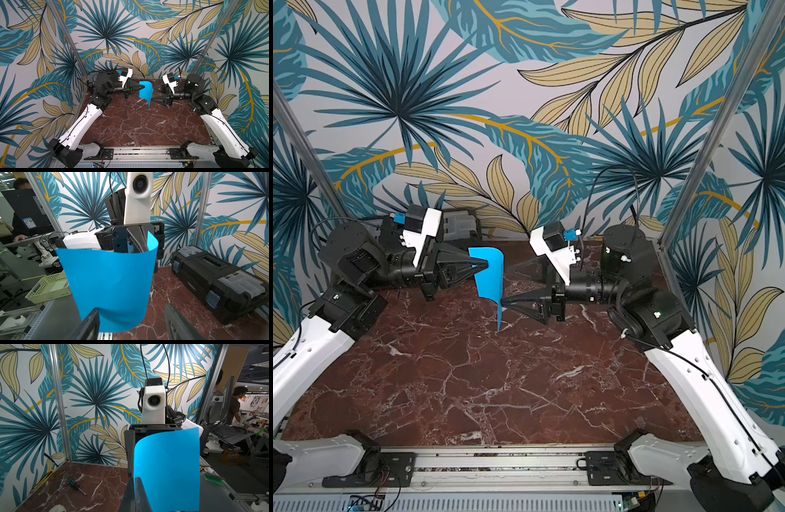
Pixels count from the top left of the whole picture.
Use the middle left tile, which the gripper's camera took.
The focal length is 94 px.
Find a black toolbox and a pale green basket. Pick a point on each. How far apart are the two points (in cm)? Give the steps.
Black toolbox: at (218, 285), depth ≈ 41.0 cm
Pale green basket: at (49, 288), depth ≈ 81.8 cm
Gap across the image ≈ 110.4 cm
Depth gap = 81.8 - 41.0 = 40.8 cm
Total distance = √(gap across the image² + depth gap²) = √(110.4² + 40.8²) = 117.7 cm
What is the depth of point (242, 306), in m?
0.356
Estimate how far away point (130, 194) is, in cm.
14.4
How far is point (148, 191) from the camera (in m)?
0.143
